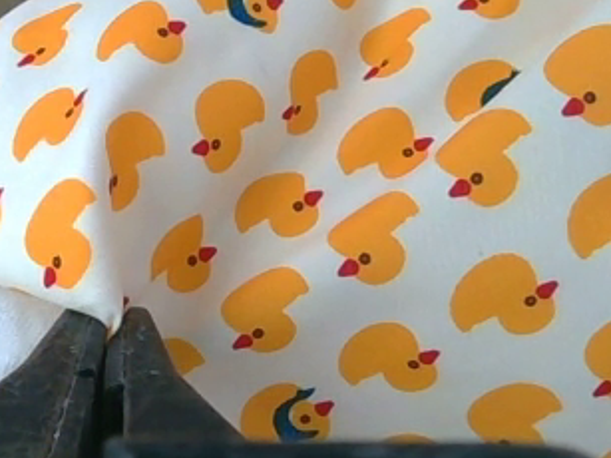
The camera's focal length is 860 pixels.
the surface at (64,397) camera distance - 9.6cm.
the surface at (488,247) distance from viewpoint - 17.0cm.
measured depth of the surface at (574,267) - 17.3cm.
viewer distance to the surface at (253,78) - 16.5cm.
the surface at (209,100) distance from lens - 16.0cm.
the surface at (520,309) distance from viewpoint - 17.1cm.
